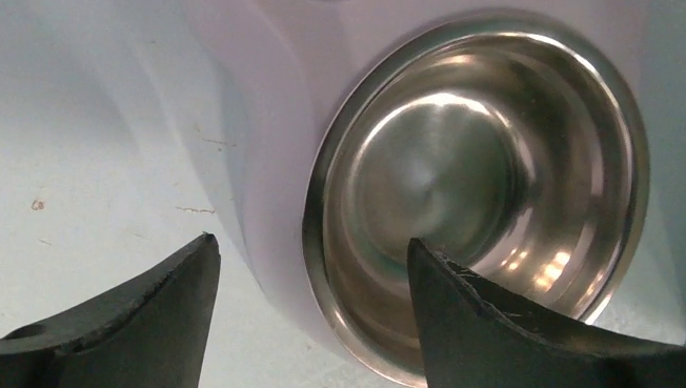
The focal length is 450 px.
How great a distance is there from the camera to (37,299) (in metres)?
0.167

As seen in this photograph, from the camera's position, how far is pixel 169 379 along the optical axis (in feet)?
0.331

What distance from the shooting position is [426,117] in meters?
0.188

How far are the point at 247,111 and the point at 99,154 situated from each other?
5.8 centimetres

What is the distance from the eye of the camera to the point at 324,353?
21.0 centimetres

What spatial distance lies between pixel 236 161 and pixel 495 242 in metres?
0.120

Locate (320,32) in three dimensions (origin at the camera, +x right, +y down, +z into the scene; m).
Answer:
(-0.007, -0.047, 0.131)

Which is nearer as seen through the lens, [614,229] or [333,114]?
[333,114]

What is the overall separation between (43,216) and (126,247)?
0.105 ft

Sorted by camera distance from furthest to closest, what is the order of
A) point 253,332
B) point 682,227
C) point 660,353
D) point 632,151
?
1. point 682,227
2. point 253,332
3. point 632,151
4. point 660,353

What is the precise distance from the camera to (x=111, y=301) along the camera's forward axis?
0.090 meters

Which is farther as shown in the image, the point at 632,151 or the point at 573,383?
the point at 632,151

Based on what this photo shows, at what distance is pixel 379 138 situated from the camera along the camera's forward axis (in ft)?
0.613

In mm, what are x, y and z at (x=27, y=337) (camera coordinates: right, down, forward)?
(-51, 23, 69)

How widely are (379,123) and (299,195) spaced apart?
5.8 centimetres

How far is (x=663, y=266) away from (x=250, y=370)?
23.0 cm

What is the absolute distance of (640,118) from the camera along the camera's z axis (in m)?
0.166

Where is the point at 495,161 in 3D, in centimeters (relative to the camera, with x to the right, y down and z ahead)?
(6.5, -1.4, 20.0)

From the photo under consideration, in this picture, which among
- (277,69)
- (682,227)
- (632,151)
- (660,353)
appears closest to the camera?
(660,353)

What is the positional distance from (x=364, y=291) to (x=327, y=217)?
4.5 centimetres

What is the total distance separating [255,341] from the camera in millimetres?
198

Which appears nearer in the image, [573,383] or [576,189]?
[573,383]

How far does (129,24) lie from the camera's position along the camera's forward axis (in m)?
0.157
